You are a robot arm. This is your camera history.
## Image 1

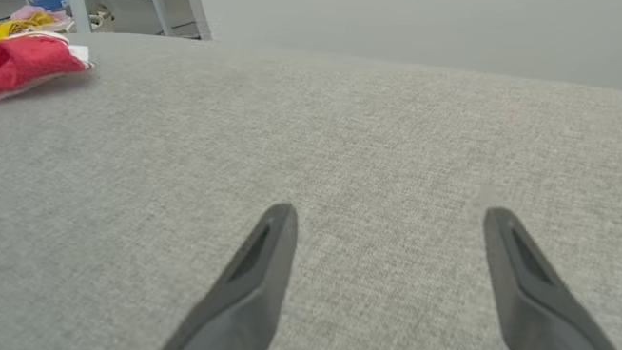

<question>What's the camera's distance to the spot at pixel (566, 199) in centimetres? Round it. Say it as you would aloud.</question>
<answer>Sixteen centimetres.</answer>
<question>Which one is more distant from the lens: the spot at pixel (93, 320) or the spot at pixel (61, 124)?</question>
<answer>The spot at pixel (61, 124).</answer>
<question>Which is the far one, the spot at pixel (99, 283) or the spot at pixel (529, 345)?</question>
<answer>The spot at pixel (99, 283).</answer>
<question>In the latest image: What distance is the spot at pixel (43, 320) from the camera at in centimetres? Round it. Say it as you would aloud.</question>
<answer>Sixteen centimetres.</answer>
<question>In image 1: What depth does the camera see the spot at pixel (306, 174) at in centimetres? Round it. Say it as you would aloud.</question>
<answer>Twenty centimetres.</answer>
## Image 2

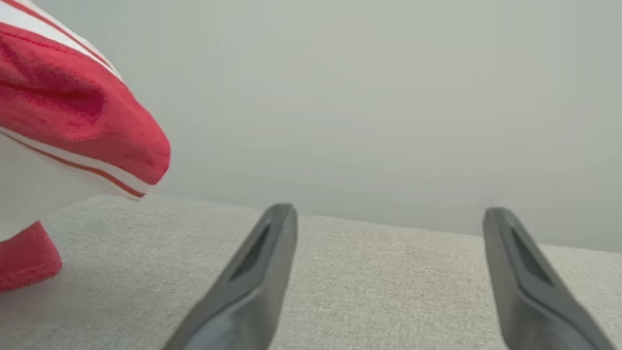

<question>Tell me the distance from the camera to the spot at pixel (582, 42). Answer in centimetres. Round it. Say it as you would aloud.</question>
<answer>Fifty-one centimetres.</answer>
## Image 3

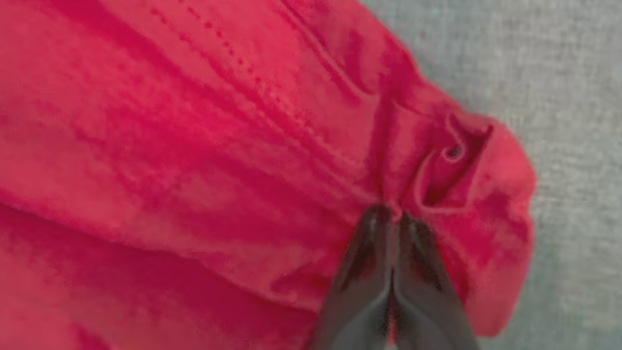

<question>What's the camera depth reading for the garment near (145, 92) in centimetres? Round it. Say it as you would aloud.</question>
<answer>Ten centimetres.</answer>
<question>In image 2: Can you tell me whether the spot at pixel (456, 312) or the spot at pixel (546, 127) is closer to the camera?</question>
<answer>The spot at pixel (456, 312).</answer>
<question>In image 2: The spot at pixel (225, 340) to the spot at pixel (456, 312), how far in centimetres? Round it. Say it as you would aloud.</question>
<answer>Twenty-eight centimetres.</answer>
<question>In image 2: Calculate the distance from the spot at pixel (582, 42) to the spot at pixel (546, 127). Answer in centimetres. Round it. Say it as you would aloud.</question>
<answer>Eleven centimetres.</answer>
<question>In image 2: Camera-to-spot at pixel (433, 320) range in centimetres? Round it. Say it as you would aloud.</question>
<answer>Thirty-two centimetres.</answer>
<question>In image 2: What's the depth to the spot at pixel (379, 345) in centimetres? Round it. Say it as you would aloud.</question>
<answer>Thirty centimetres.</answer>
